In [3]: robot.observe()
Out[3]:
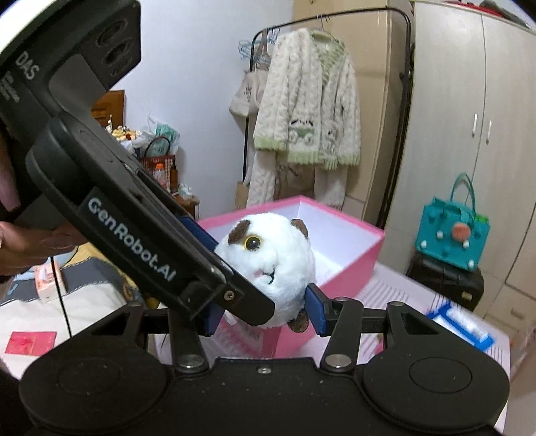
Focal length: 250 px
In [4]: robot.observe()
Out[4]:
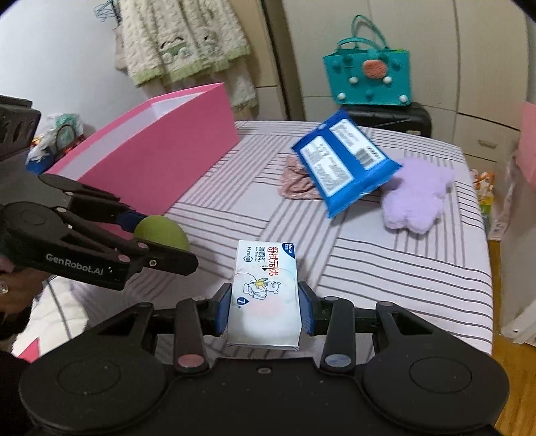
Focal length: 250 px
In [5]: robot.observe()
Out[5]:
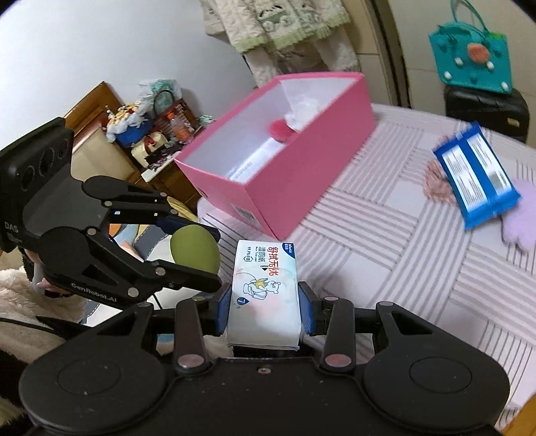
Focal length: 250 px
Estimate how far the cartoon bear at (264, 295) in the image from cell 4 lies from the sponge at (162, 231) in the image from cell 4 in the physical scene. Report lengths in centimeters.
9.4 centimeters

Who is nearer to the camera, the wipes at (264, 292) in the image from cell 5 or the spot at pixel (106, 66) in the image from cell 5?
the wipes at (264, 292) in the image from cell 5

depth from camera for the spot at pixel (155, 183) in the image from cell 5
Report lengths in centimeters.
109.4 centimeters

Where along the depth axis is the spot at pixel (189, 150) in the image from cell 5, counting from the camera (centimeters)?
39.9 centimeters

